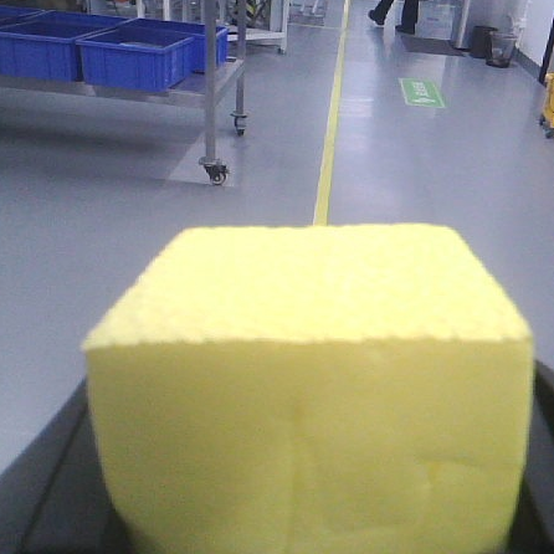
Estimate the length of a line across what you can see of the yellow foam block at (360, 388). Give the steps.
Actual span ≈ 5.6 cm
Edge pixels: (87, 388), (532, 388)
Span in the image = 532 − 87 = 445 px
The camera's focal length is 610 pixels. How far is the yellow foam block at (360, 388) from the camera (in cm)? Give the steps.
Distance = focal length × actual span ÷ span in the image = 610 × 5.6 ÷ 445 = 7.7 cm
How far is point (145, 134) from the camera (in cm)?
313.5
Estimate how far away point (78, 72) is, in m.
2.449
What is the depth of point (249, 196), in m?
2.562
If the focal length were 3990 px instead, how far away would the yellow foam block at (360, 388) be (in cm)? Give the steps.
Distance = focal length × actual span ÷ span in the image = 3990 × 5.6 ÷ 445 = 50.2 cm
